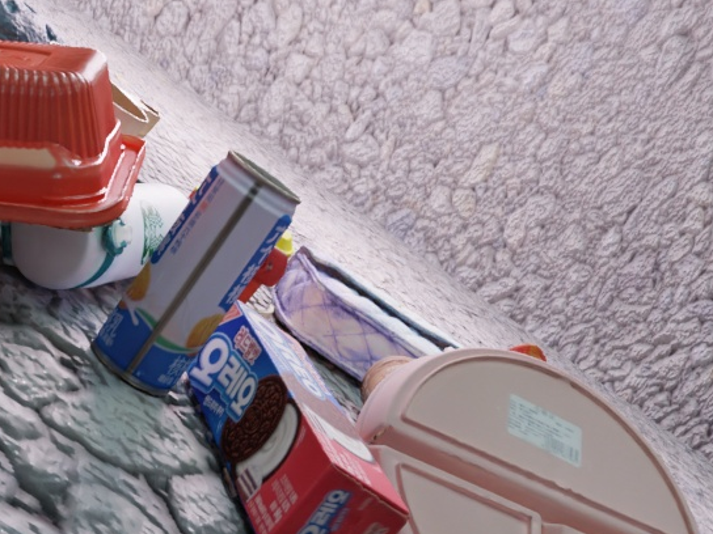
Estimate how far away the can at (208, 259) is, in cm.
66.5
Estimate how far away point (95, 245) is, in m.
0.745
